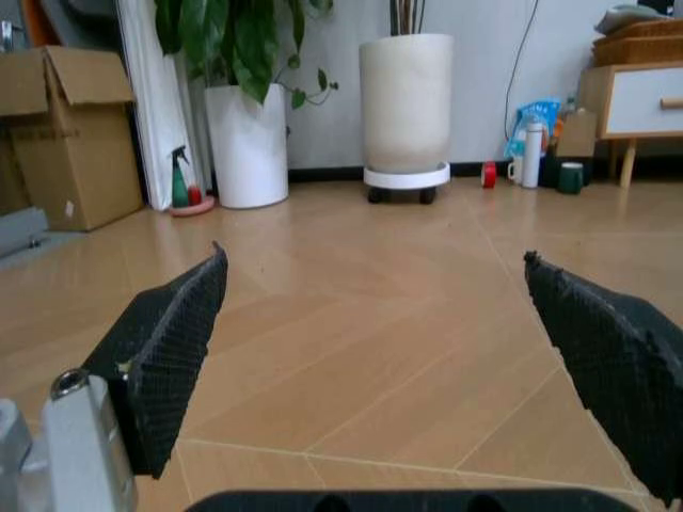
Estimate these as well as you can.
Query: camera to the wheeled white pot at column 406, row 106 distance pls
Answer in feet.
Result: about 4.6 feet
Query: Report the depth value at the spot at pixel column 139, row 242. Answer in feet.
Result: about 4.4 feet
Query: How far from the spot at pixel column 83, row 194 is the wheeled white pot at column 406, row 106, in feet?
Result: about 4.5 feet
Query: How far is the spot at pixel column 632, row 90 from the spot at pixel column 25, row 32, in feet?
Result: about 9.1 feet
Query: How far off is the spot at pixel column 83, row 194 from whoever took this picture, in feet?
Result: about 4.8 feet
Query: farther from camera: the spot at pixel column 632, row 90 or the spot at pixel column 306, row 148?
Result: the spot at pixel column 306, row 148
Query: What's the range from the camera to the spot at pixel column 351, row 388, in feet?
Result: about 2.0 feet
